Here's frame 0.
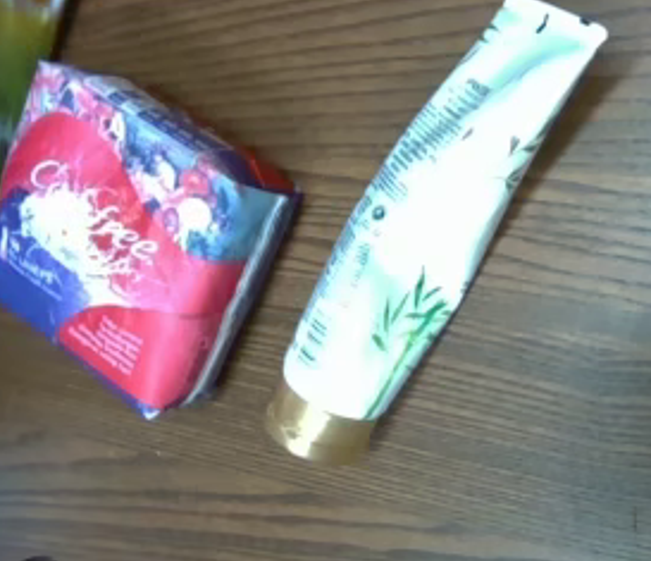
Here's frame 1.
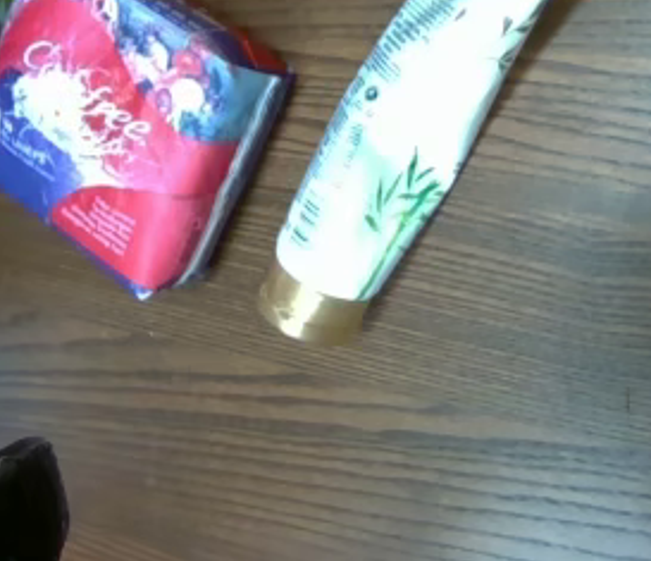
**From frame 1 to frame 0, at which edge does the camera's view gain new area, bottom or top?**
top

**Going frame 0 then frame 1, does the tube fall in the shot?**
no

